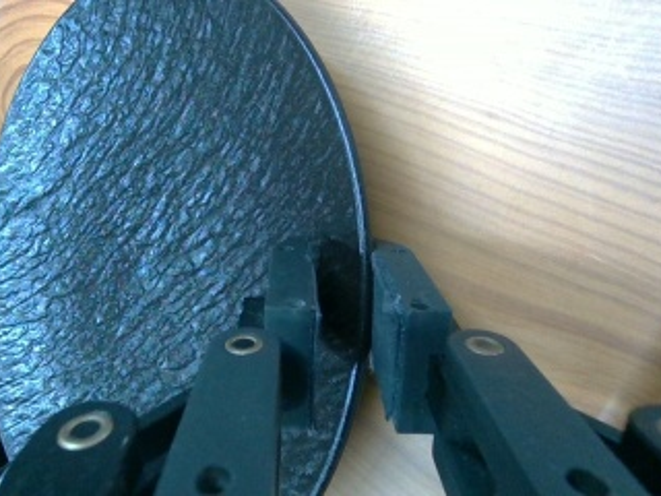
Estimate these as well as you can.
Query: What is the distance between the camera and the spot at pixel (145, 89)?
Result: About 0.156 m
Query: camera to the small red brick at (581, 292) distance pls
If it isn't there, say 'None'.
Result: None
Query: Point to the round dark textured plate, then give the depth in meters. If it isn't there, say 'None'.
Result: (172, 176), 0.149 m
